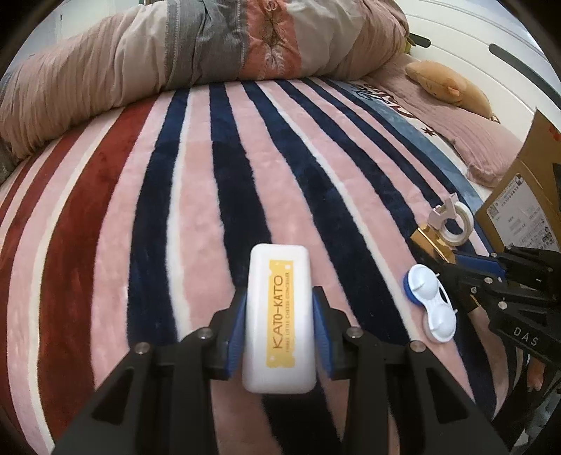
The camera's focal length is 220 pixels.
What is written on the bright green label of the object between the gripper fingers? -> The label is not green; it is beige.
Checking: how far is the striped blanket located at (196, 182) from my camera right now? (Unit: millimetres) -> roughly 168 mm
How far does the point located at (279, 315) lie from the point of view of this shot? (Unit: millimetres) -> roughly 100 mm
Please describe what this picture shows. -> A white capsule-shaped object with an oval label lies on striped fabric between dark gripper fingers, with another dark mechanism at the right and bundled fabric at the top.
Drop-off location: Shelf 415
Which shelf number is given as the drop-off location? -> Shelf 415
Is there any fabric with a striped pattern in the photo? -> Yes, there is striped fabric in the photo.
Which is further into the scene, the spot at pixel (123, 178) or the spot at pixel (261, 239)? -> the spot at pixel (123, 178)
